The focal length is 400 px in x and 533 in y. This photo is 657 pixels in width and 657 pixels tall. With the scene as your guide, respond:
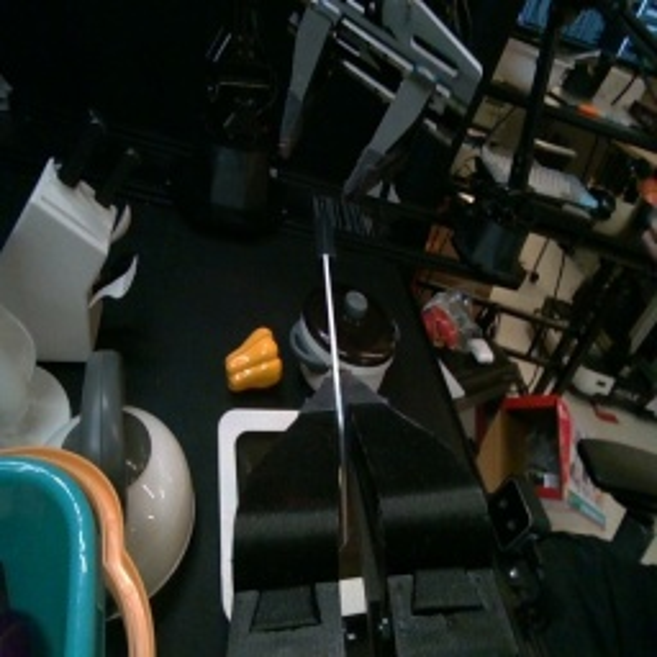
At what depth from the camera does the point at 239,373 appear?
1.487 ft

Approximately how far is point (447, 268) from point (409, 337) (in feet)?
0.812

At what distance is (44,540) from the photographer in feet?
0.673

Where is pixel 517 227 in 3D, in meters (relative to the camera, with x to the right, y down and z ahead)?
(0.382, -0.159, 0.811)

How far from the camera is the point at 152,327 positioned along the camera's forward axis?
19.69 inches

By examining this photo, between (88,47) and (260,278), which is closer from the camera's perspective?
(260,278)

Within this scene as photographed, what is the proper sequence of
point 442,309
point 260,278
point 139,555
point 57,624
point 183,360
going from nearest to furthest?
point 57,624 < point 139,555 < point 183,360 < point 260,278 < point 442,309

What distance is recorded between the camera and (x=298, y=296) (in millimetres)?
627

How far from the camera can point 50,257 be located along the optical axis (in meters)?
0.372

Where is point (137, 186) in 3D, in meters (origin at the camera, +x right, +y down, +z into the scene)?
(-0.328, -0.188, 0.687)

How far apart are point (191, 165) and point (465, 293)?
67.3cm

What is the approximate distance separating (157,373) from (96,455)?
226 millimetres

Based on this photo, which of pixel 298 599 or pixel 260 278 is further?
pixel 260 278

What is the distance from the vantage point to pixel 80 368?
0.431 m

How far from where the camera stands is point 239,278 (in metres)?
0.613

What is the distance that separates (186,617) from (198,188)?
1.674ft

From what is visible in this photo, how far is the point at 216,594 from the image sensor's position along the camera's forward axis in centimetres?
32.9

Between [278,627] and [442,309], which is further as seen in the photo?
[442,309]

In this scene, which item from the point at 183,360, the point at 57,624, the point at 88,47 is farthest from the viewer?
the point at 88,47

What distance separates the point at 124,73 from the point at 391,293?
649 mm

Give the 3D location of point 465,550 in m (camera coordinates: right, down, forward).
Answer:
(0.025, 0.030, 0.072)

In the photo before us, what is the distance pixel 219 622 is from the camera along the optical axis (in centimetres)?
31.6

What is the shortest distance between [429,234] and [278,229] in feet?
1.390
